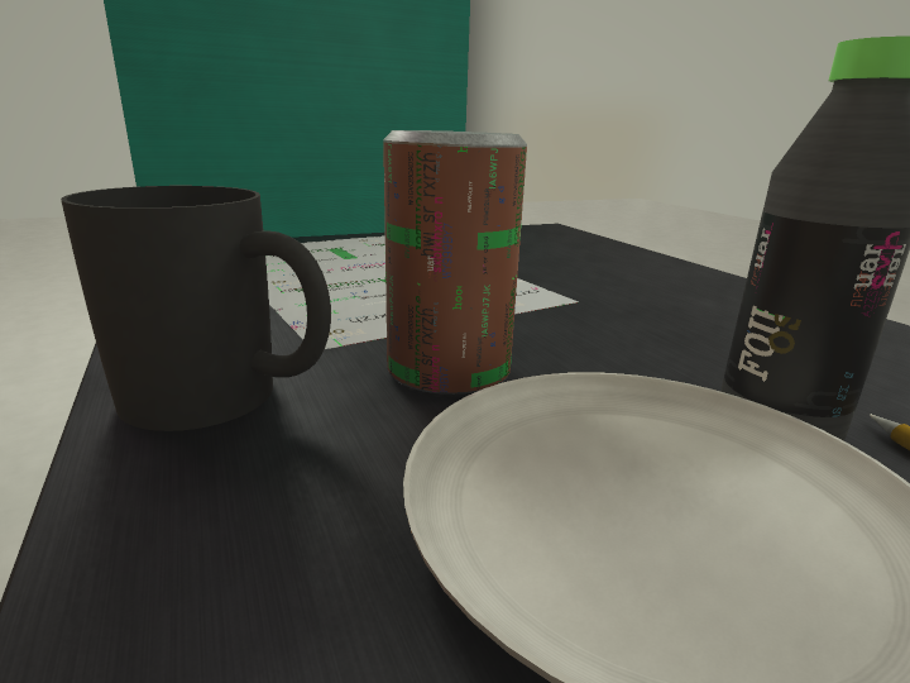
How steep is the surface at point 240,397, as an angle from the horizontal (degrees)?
~86 degrees
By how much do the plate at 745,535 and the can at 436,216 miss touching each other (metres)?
~0.017 metres
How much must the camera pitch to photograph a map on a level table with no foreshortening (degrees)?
~68 degrees
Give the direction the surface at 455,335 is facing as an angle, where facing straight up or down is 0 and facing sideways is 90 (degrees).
~90 degrees
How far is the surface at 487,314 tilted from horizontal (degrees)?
~90 degrees
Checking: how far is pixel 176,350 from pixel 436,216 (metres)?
~0.120 metres
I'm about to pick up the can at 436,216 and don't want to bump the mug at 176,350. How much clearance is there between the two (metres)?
~0.038 metres
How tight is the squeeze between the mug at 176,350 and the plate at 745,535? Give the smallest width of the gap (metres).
~0.058 metres
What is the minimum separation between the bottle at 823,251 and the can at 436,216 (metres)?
~0.103 metres
